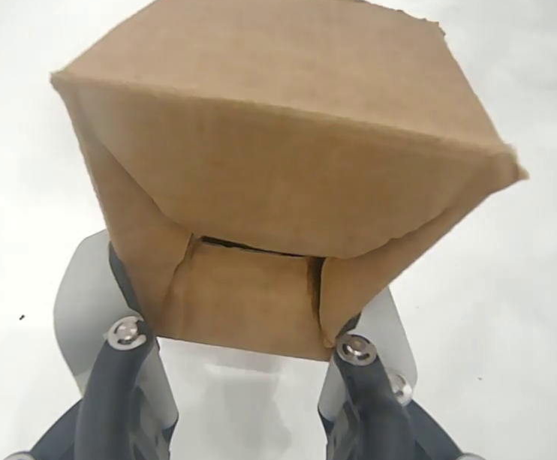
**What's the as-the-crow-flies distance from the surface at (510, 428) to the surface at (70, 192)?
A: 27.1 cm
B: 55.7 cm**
A

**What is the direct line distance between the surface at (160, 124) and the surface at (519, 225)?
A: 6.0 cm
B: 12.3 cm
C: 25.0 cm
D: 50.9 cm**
C

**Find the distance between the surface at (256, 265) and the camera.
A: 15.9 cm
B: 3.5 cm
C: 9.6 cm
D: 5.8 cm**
C

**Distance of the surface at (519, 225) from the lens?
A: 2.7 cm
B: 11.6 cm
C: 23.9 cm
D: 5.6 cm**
C

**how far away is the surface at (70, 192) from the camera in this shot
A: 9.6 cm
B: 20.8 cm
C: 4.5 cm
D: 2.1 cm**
B

